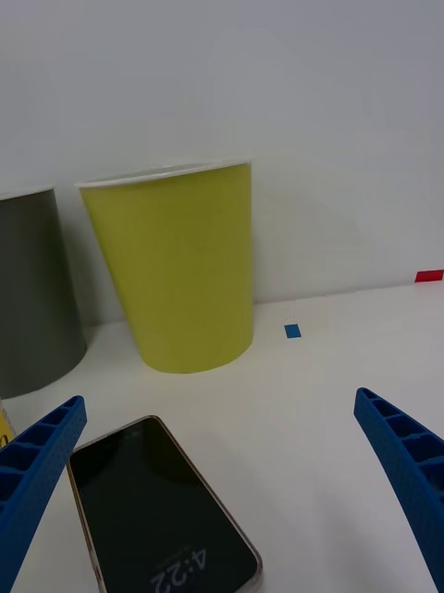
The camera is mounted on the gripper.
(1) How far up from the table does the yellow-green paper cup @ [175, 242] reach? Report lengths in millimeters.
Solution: It stands 226mm high.
